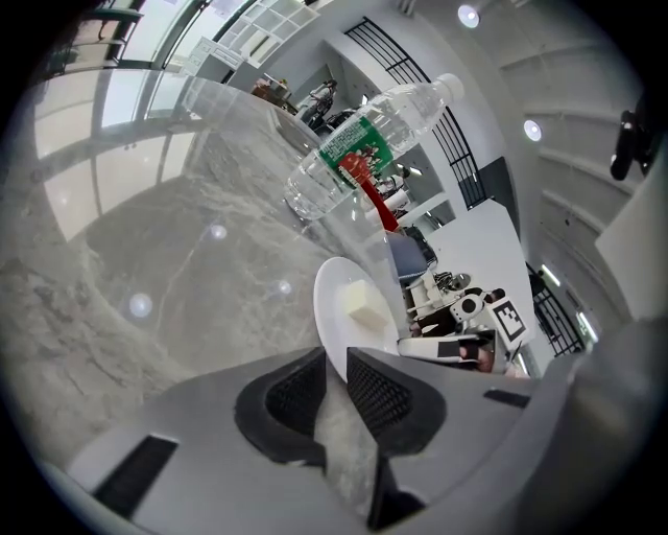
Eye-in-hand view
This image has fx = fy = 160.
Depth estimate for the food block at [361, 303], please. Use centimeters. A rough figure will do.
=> It's about 15 centimeters away.
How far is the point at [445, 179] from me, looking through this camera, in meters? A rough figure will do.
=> It's 3.63 meters away.
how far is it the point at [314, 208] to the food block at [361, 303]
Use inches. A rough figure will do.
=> About 5 inches, straight-line.
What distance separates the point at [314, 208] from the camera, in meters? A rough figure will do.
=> Estimated at 0.18 meters.
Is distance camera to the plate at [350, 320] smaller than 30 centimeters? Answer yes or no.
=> Yes.
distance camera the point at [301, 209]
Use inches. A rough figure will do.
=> I'd say 7 inches.
